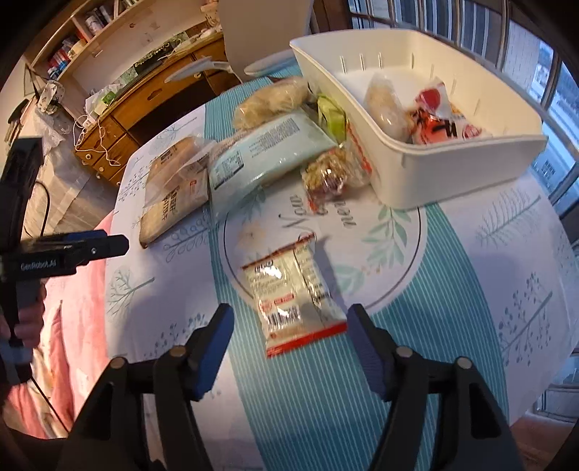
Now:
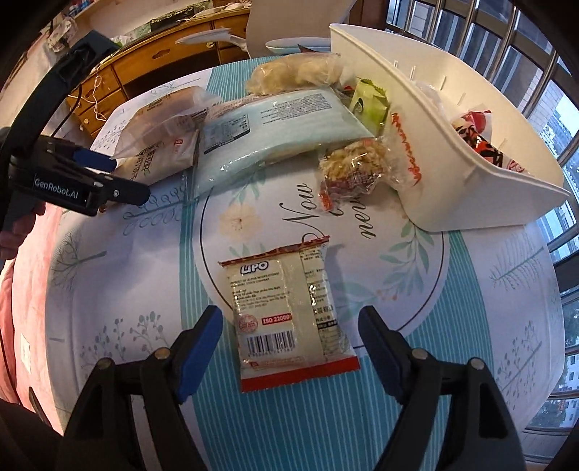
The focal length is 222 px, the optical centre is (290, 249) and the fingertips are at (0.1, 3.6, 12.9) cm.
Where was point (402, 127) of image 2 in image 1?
[353, 132]
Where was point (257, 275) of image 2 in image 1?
[266, 271]
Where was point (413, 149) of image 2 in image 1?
[363, 149]
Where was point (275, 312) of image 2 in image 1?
[282, 295]
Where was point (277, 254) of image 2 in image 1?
[278, 253]
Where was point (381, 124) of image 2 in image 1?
[343, 130]
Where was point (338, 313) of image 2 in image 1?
[329, 289]
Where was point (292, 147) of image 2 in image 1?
[278, 170]
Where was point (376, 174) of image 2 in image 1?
[342, 177]
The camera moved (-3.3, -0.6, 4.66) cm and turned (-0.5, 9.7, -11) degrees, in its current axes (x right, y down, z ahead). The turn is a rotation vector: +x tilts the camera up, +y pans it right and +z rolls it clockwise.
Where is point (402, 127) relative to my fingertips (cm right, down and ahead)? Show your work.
Same point in image 1: (353, 132)
Lens distortion: too large to triangulate
Estimated depth ≈ 12.3 cm
Right of the camera ≈ 7.8 cm
Down from the camera ≈ -8.5 cm
From the fingertips = (right, down, depth) - fingertips = (7.8, -8.5, 12.3) - (0.1, 3.6, 12.9) = (7.7, -12.1, -0.6) cm
Would closing now pinch that exact spot? no
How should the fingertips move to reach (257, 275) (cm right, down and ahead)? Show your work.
Same point in image 1: (266, 271)
Lens distortion: small
Without the rotation = (266, 271) rotated by (0.5, -9.7, 11) degrees = (223, 261)
Disparity in x = 223 - 257 = -34 px
Pixels from centre = 223 - 290 = -67 px
Depth = (focal length · move right - pixels from centre · move ahead) / disparity = (222 · (-3.3) - (-67) · 4.66) / (-34) = (-732.6 - (-312.22)) / (-34) = -420.38 / (-34) = 12.4 cm
Right of the camera = (x - centre x) · depth / focal length = (257 - 290) · 12.4 / 222 = -1.8 cm
Down from the camera = (y - centre y) · depth / focal length = (275 - 249) · 12.4 / 222 = 1.5 cm
From the fingertips = (right, down, depth) - fingertips = (-1.8, 1.5, 12.4) - (0.1, 3.6, 12.9) = (-1.9, -2.1, -0.5) cm
Would closing now pinch that exact spot? no
